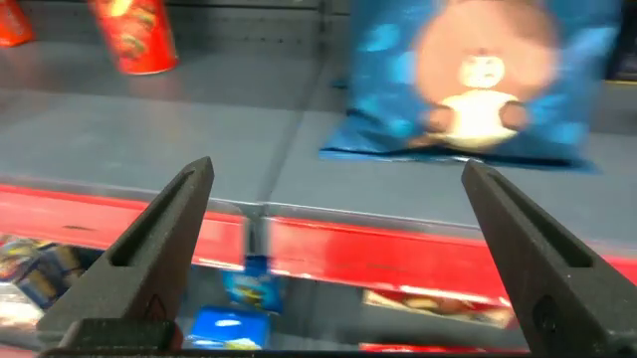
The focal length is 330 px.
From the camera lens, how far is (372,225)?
226mm

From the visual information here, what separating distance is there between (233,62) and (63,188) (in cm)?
24.2

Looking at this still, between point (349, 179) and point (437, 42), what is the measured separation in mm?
114

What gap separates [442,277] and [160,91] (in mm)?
344

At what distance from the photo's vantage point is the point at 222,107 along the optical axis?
1.106ft

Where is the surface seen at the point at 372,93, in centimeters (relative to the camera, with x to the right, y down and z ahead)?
(4.2, -6.4, 24.6)

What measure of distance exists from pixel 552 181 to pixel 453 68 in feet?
0.40

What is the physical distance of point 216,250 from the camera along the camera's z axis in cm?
24.9

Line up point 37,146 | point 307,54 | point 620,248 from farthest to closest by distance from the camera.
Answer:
point 307,54
point 37,146
point 620,248

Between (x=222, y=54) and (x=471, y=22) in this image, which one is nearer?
(x=471, y=22)

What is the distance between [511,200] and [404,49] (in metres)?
0.16

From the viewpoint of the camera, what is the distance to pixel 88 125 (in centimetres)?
31.6

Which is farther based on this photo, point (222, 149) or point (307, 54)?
point (307, 54)

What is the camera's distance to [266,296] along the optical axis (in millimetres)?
581

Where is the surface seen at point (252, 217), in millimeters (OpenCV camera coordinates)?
(-47, 29, 237)

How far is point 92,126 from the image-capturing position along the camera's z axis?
0.32m

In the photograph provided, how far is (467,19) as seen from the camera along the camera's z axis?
213 millimetres

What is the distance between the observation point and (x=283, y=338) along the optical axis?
58.9cm

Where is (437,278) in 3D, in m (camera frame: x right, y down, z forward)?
(0.082, 0.069, 0.222)

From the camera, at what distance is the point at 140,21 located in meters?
0.37

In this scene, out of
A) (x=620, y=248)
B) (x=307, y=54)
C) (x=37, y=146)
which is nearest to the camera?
(x=620, y=248)

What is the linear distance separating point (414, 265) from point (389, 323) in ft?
1.47

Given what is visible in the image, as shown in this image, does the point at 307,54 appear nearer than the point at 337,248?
No
